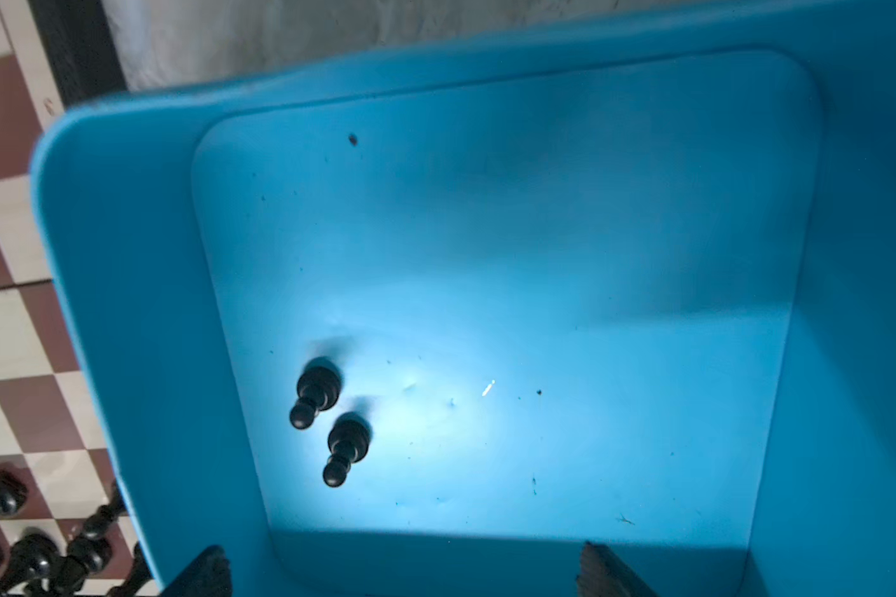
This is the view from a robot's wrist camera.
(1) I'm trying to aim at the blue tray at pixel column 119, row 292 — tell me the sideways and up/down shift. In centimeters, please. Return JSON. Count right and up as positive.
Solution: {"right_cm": -7.1, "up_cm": 4.5}
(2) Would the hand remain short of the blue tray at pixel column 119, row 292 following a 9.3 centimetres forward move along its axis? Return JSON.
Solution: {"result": false}
